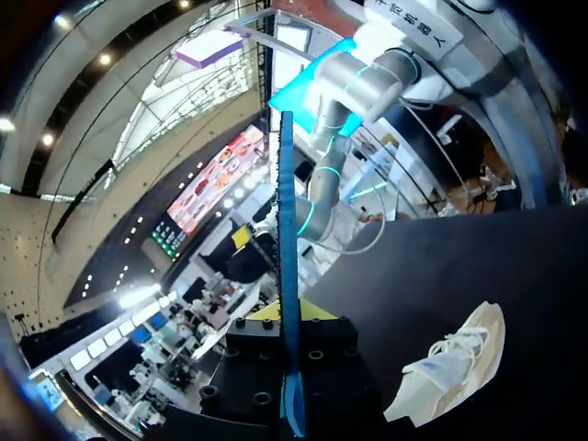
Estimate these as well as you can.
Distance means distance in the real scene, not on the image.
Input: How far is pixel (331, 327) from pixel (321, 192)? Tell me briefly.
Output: About 532mm apart.
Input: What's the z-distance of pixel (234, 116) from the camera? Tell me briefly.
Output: Depth: 5076mm.
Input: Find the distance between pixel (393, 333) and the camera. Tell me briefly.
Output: Estimated at 364mm.
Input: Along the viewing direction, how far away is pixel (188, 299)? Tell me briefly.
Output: About 6011mm.
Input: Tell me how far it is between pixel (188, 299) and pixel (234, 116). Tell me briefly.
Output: About 6405mm apart.
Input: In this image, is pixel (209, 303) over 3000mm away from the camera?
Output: yes
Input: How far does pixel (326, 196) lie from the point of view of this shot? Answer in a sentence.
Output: It's roughly 578mm from the lens.
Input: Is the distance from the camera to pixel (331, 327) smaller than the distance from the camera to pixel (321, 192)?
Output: yes
